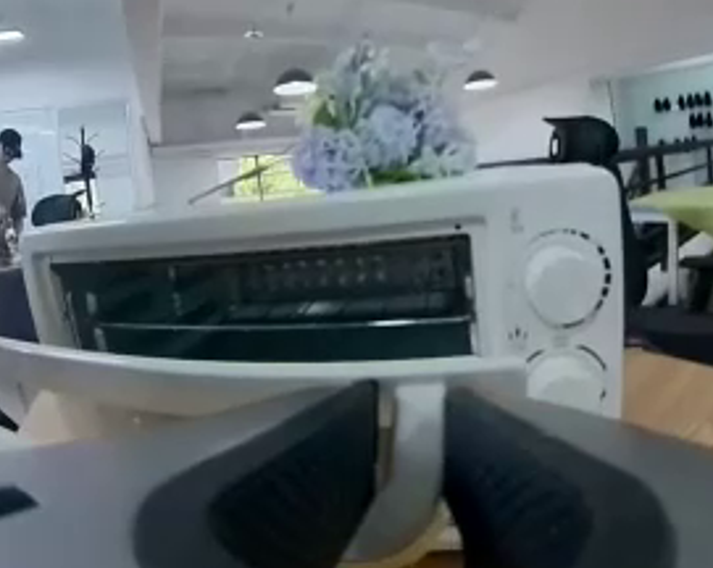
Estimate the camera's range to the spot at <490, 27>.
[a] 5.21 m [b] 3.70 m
[a]
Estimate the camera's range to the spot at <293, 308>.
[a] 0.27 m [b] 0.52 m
[a]
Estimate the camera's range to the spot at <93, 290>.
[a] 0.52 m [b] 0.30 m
[b]
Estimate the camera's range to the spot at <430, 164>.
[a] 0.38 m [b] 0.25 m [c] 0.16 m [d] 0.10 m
[b]
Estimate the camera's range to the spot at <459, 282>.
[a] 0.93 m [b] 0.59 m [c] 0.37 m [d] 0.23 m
[d]
